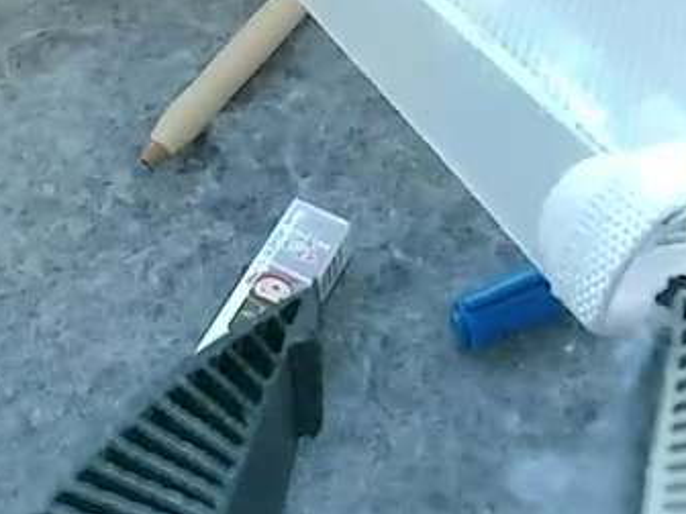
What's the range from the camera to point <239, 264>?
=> I'd say 23.0 centimeters.
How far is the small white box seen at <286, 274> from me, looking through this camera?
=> Approximately 21.3 centimeters.
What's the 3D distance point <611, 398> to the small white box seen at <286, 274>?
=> Somewhere around 7.7 centimeters.
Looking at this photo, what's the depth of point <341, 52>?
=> The camera is 26.3 centimeters from point <341, 52>.
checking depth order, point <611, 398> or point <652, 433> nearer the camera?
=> It looks like point <652, 433> is nearer.
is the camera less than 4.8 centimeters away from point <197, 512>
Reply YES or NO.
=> NO.
